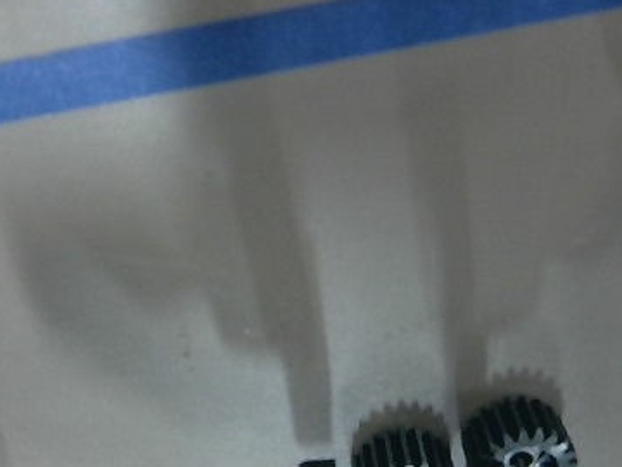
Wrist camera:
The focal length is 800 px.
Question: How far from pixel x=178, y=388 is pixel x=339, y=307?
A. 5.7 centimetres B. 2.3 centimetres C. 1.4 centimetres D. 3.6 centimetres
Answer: D. 3.6 centimetres

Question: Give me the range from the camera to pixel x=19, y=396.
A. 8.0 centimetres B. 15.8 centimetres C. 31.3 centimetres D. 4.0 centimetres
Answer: B. 15.8 centimetres

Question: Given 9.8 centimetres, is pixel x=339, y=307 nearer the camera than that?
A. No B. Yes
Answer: A. No

